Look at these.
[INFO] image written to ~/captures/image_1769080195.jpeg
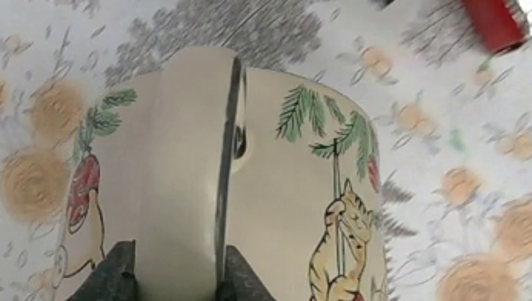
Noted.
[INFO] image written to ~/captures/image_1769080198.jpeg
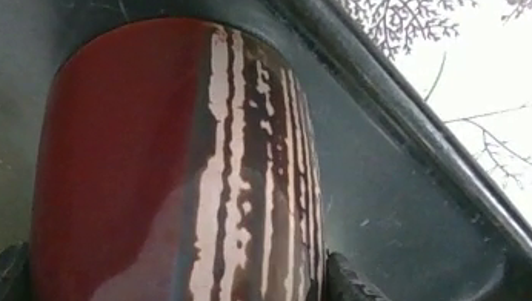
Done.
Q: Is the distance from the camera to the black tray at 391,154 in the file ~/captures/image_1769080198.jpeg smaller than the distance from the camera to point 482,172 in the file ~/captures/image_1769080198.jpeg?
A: No
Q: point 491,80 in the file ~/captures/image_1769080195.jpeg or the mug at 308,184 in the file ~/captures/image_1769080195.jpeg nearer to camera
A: mug at 308,184 in the file ~/captures/image_1769080195.jpeg
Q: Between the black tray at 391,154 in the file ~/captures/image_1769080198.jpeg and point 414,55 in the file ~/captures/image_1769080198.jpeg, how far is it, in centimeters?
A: 3.1
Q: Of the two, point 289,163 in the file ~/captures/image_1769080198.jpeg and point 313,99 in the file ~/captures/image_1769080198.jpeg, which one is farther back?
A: point 313,99 in the file ~/captures/image_1769080198.jpeg
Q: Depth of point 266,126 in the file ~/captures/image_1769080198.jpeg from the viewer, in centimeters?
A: 11.9
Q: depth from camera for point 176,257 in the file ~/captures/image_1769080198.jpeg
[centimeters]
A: 10.0
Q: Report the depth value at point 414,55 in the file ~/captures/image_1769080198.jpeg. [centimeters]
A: 16.2
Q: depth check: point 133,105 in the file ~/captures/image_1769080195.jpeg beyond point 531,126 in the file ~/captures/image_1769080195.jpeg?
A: No
